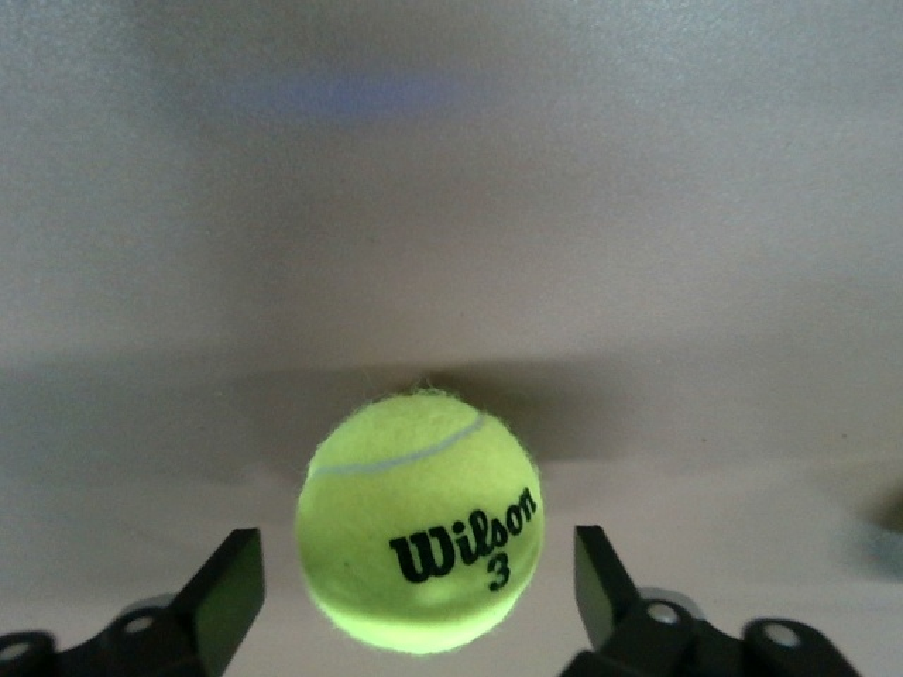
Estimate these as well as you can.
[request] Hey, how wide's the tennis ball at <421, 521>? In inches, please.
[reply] 2.4 in
